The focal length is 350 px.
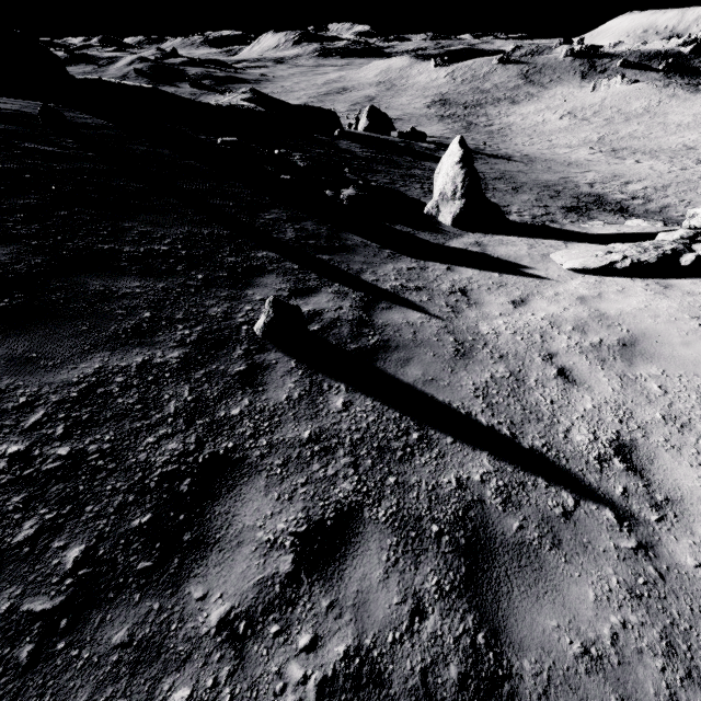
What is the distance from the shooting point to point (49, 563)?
212 cm

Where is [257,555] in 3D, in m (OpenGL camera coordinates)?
(-0.64, -1.41, -2.41)

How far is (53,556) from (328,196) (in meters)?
11.7

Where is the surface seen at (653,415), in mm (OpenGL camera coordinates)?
(3598, -774, -4164)

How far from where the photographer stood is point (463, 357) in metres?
5.02

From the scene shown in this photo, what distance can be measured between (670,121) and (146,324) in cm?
7352

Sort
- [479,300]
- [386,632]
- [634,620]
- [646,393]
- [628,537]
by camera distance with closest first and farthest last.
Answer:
[386,632], [634,620], [628,537], [646,393], [479,300]

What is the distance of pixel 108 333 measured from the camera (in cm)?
391

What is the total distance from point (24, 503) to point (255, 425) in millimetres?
1650

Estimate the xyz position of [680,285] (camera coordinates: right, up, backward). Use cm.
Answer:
(666, 131, -707)

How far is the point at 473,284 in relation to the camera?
749 centimetres

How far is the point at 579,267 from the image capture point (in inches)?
318

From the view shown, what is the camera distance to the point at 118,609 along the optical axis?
2.03 m

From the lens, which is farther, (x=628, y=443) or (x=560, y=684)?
(x=628, y=443)

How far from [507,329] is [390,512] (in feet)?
13.4

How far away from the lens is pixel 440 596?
2.40 meters

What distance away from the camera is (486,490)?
3.19 m

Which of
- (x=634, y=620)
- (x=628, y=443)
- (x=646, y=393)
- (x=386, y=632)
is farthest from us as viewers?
(x=646, y=393)

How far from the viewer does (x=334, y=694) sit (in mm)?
1913

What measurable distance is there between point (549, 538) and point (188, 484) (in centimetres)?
295

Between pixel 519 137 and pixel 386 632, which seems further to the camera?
pixel 519 137

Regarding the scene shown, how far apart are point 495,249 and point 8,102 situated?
624 inches

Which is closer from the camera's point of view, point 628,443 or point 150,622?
point 150,622
